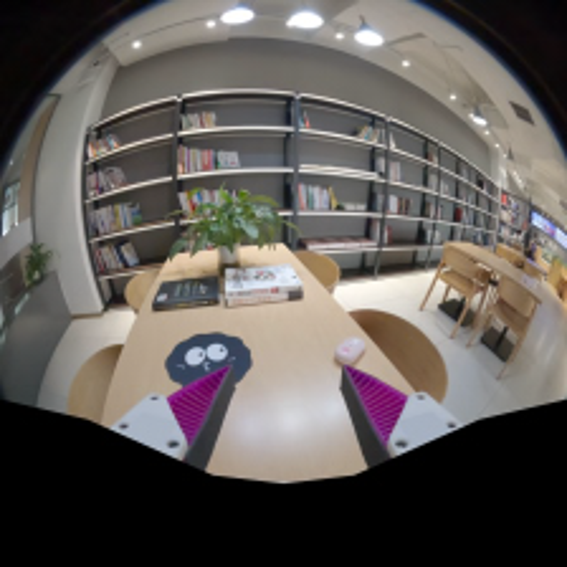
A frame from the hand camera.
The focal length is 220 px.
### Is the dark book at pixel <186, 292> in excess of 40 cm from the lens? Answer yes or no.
yes

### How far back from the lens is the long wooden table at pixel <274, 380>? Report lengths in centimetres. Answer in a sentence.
In camera coordinates, the long wooden table at pixel <274, 380> has a depth of 45 cm.

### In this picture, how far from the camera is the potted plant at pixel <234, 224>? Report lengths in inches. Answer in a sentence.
The estimated depth of the potted plant at pixel <234, 224> from the camera is 31 in.

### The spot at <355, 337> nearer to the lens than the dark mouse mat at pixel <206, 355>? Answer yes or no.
no

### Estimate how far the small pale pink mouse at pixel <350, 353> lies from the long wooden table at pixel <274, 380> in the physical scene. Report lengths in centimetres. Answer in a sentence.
The real-world distance between the long wooden table at pixel <274, 380> and the small pale pink mouse at pixel <350, 353> is approximately 19 cm.

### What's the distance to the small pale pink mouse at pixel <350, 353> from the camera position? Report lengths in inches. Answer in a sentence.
From the lens, the small pale pink mouse at pixel <350, 353> is about 19 in away.

